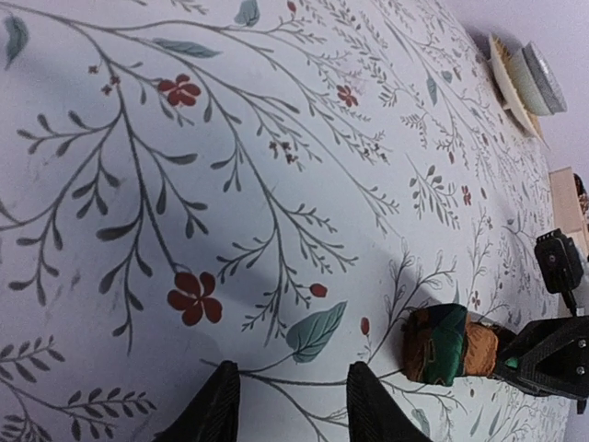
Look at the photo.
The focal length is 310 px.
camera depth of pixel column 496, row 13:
33.8 centimetres
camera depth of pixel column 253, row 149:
12.0 centimetres
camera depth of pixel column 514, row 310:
24.1 centimetres
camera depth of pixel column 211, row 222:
10.5 centimetres
